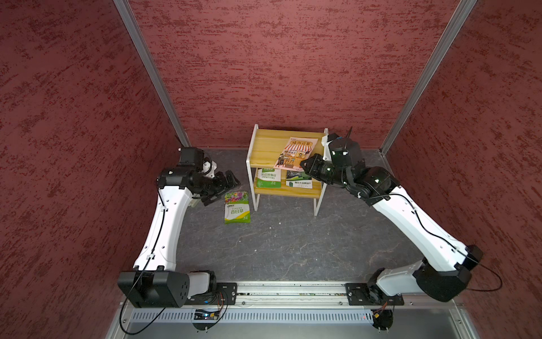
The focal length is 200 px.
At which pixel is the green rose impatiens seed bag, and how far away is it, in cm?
(266, 177), 89.2 cm
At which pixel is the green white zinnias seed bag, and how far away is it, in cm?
(237, 207), 97.3 cm
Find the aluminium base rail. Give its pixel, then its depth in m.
(285, 309), 0.749 m
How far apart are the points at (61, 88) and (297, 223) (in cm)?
89.7
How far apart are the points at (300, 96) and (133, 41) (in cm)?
71.4
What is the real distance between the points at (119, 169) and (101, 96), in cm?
24.3
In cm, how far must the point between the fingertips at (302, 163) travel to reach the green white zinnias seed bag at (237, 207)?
44.6
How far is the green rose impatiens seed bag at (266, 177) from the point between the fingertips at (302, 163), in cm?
25.1
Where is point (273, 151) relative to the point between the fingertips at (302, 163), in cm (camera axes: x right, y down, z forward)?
-10.0, -4.8, 7.9
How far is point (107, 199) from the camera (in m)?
0.676
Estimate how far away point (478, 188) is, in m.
0.684
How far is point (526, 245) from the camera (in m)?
0.554
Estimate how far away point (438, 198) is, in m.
0.856
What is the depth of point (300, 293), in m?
0.767
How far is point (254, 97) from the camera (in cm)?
100.3
